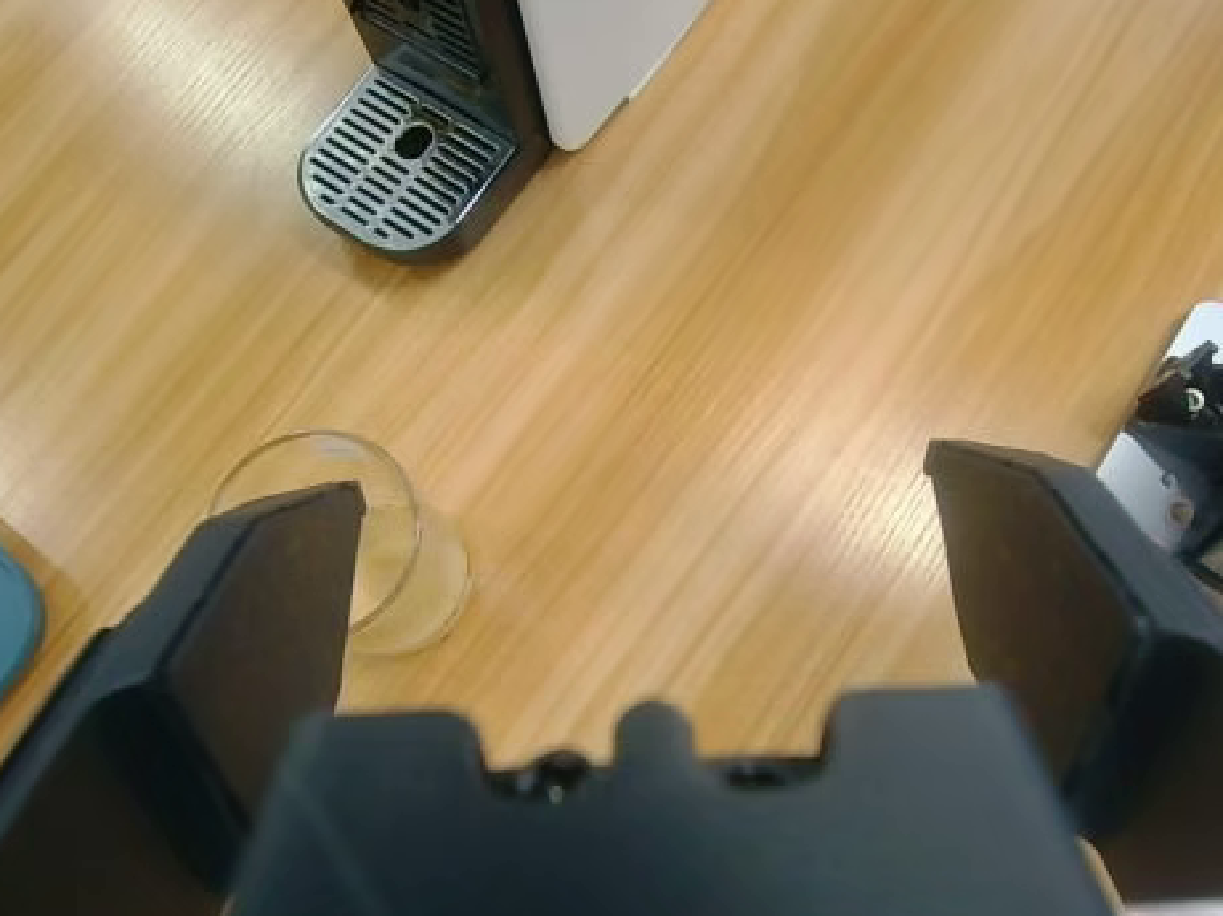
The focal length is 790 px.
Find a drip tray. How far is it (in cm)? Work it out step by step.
Position in the image: (396, 168)
Opposite edges: (359, 240), (436, 101)
Span in the image = sqrt((436 - 359)**2 + (240 - 101)**2) = 159 px
True span ~ 7.4 cm
Distance = focal length * true span / span in the image = 790 * 7.4 / 159 = 36.8 cm
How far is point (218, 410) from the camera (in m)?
0.36
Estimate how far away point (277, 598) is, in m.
0.10
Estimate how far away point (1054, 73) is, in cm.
37.7
